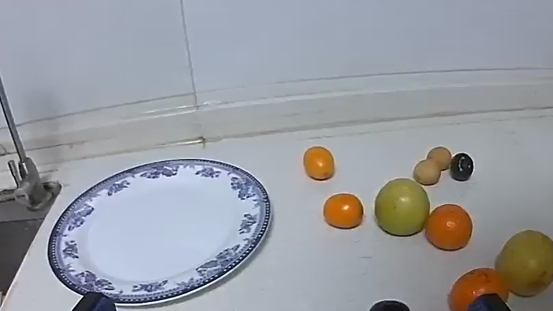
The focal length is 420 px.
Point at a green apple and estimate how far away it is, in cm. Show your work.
Position in the image: (400, 201)
Opposite edges: (401, 178), (401, 235)
Span in pixels = 235 - 178 = 57 px
True span ≈ 4.9 cm
Depth = focal length × true span / span in pixels = 420 × 4.9 / 57 = 36.1 cm
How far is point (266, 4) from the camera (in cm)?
47.8
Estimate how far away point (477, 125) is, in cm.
53.5
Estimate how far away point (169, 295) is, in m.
0.294
